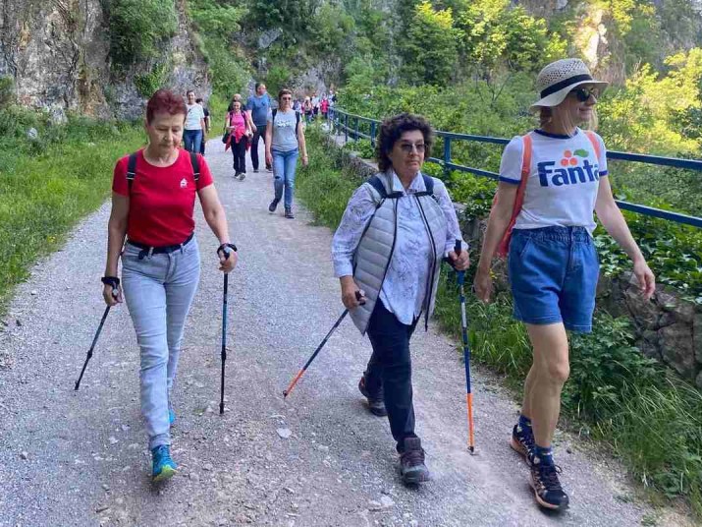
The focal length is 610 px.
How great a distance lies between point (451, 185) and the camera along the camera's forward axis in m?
7.54

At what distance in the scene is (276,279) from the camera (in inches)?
268

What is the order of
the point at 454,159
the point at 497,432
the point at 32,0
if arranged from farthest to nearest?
the point at 32,0
the point at 454,159
the point at 497,432

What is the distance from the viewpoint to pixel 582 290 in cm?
301

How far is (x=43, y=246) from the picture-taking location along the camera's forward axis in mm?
7272

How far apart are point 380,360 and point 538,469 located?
0.97 m

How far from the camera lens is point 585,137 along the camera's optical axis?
118 inches

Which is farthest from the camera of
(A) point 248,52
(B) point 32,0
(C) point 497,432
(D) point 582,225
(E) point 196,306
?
(A) point 248,52

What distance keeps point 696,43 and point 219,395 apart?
76.1 meters

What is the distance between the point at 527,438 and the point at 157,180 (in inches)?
97.4

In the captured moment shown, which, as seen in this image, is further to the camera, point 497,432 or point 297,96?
point 297,96

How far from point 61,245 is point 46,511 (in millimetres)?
5369

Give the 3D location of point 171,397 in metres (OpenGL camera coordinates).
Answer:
(-1.20, -0.89, -4.05)

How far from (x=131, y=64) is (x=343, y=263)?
2159cm

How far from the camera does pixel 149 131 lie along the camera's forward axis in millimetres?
3093

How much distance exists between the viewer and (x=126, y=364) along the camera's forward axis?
4.54 metres

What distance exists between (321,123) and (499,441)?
19.5 m

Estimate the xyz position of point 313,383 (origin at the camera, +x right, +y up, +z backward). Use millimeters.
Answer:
(-268, -863, -4381)

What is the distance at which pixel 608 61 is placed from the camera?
55.1 m

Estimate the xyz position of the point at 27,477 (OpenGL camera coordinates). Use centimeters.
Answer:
(-166, -110, -313)

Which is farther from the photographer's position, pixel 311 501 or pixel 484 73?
pixel 484 73

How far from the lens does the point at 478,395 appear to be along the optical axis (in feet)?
14.3

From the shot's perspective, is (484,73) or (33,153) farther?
(484,73)
